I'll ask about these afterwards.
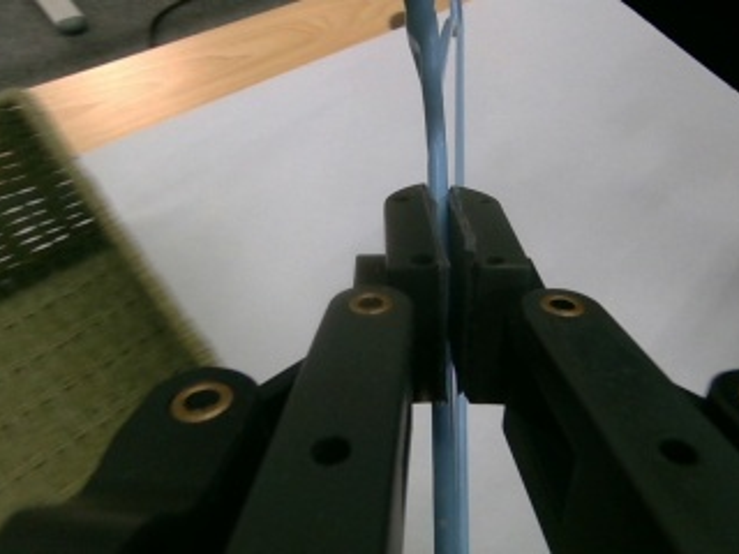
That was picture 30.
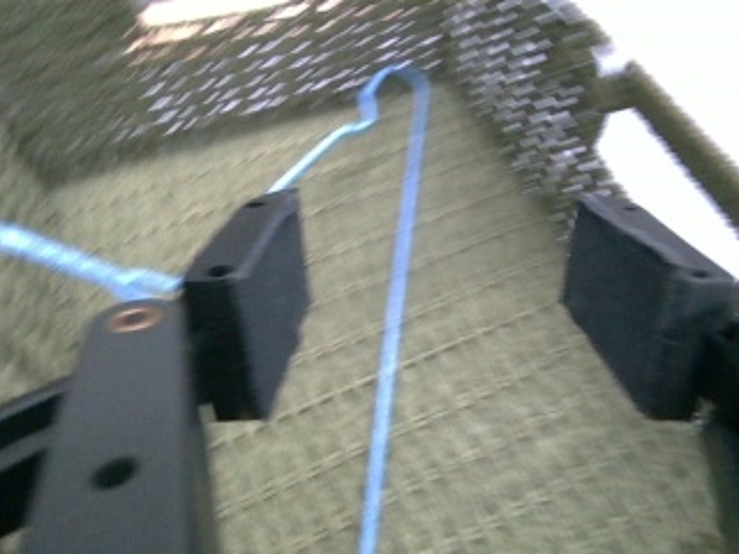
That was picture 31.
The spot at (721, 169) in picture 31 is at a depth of 161 millimetres.
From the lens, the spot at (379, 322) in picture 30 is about 76 millimetres away.
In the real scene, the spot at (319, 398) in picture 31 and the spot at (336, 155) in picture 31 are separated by 144 millimetres, point to point.
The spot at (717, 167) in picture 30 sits 457 millimetres from the camera.
